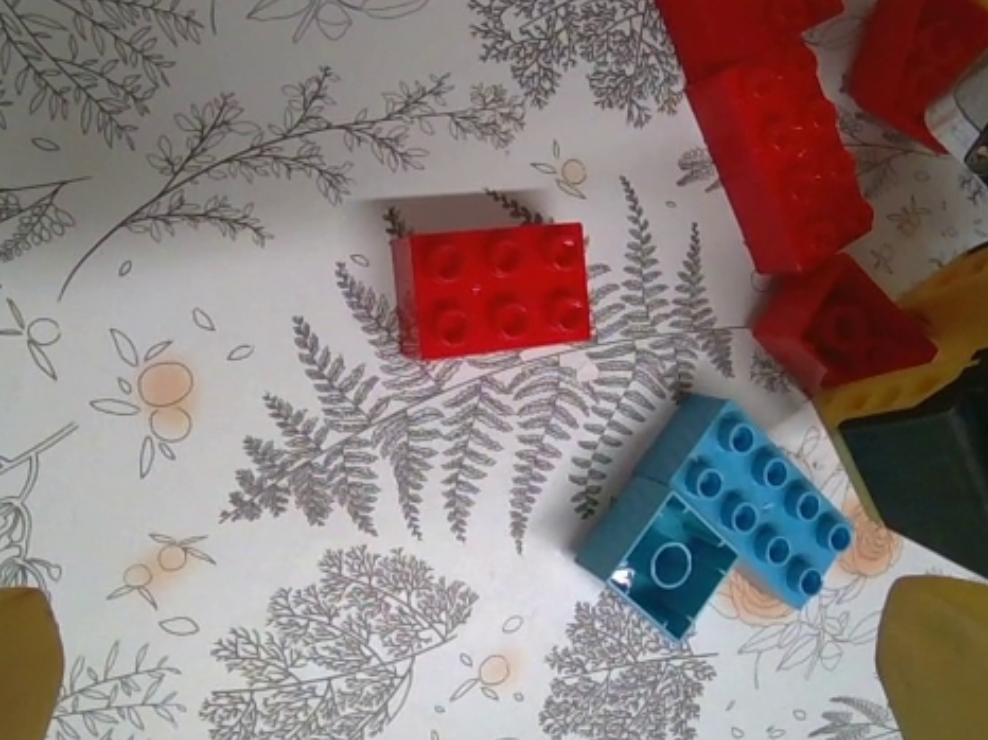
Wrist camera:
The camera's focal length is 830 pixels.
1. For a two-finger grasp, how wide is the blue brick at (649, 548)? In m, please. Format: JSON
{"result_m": 0.036}
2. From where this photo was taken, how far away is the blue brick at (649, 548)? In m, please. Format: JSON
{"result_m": 0.231}
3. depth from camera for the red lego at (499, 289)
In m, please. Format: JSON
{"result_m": 0.211}
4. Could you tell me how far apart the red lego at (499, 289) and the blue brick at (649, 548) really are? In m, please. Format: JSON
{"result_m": 0.086}
